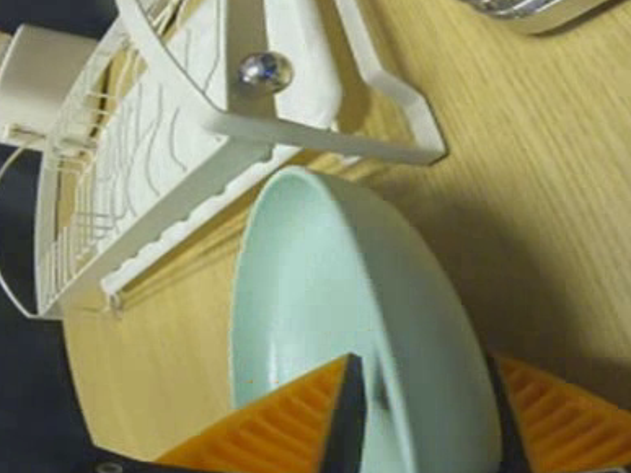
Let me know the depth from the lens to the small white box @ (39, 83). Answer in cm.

The small white box @ (39, 83) sits about 61.4cm away.

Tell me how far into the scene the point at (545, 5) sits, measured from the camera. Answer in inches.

Around 6.4in.

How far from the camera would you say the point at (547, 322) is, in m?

Looks like 0.181m.

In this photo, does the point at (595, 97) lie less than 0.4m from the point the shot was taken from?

yep

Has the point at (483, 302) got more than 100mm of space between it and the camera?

yep

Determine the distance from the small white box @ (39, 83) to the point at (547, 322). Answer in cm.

About 67.7cm, straight-line.

